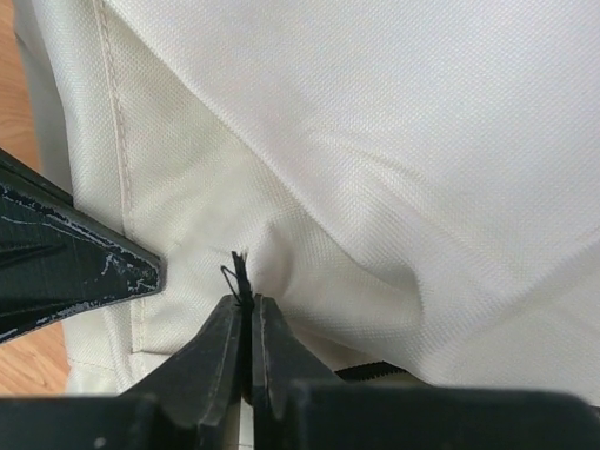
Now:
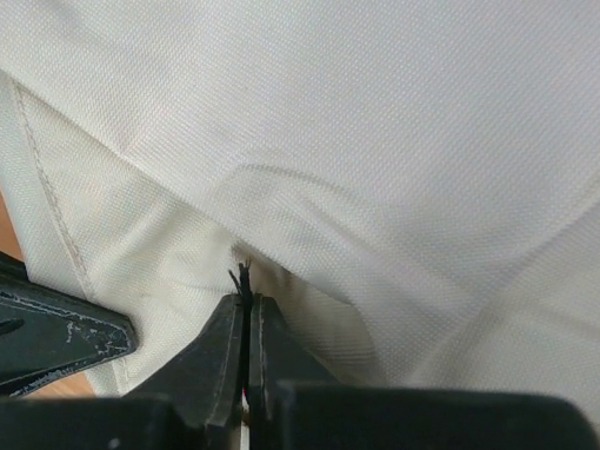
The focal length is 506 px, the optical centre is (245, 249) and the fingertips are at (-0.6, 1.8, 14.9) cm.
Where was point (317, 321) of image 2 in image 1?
[355, 294]
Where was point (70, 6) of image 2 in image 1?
out of view
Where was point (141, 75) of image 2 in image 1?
[229, 18]
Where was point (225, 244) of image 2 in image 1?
[278, 203]
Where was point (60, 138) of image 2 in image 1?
[140, 71]
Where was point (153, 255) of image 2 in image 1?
[203, 201]
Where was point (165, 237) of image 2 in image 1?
[220, 185]
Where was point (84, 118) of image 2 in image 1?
[165, 51]
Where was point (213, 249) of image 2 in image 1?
[265, 205]
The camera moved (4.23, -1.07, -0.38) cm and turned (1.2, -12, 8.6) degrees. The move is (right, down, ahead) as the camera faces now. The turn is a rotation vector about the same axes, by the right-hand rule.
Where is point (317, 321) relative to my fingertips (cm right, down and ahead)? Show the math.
Match in image 1: (355, 294)
Lens distortion: small
Corrected for the turn = (355, 294) rotated by (-1.2, 12, -8.6) degrees = (480, 282)
Disparity in x = 480 − 317 = 163 px
Pixels from centre = 480 − 245 = 235 px
Depth = (focal length × move right − pixels from centre × move ahead) / disparity = (506 × 4.23 − 235 × (-0.38)) / 163 = (2140.38 − (-89.3)) / 163 = 2229.68 / 163 = 13.7 cm
Right of the camera = (x − centre x) × depth / focal length = (317 − 245) × 13.7 / 506 = 1.9 cm
Down from the camera = (y − centre y) × depth / focal length = (321 − 249) × 13.7 / 506 = 1.9 cm
Offset = (right, down, depth) − fingertips = (1.9, 1.9, 13.7) − (-0.6, 1.8, 14.9) = (2.5, 0.1, -1.2) cm
Between the fingers? maybe
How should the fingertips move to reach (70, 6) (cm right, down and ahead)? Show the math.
Match in image 1: out of view, so can't triangulate
Estimated depth ≈ 13.0 cm
Right of the camera = (x − centre x) × depth / focal length = (70 − 245) × 13.0 / 506 = -4.5 cm
Down from the camera = (y − centre y) × depth / focal length = (6 − 249) × 13.0 / 506 = -6.2 cm
Offset = (right, down, depth) − fingertips = (-4.5, -6.2, 13.0) − (-0.6, 1.8, 14.9) = (-3.9, -8.0, -1.9) cm
Between the fingers? no
